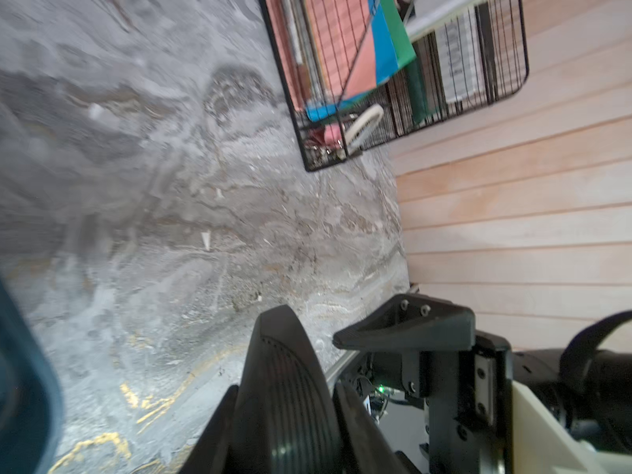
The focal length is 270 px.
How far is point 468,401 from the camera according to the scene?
0.182m

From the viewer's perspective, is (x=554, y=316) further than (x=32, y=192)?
Yes

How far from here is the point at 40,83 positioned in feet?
0.554

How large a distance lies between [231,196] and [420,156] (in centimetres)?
54.1

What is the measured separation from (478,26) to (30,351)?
0.573 metres

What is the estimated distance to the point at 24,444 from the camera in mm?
126

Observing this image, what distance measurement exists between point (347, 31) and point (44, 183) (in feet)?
1.220

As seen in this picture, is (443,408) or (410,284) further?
(410,284)

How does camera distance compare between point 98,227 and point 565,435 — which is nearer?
point 565,435

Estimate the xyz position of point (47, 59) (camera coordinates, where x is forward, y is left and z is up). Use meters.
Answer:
(0.173, 0.192, 0.120)

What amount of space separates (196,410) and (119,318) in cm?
11.2

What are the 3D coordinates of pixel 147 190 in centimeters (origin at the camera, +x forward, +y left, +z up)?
(22.1, 14.9, 3.9)

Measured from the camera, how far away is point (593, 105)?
1.712 ft

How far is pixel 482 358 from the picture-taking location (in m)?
0.171

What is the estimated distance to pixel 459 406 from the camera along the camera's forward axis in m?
0.180

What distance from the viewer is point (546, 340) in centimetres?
61.8

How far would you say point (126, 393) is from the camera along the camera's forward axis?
19.5 centimetres
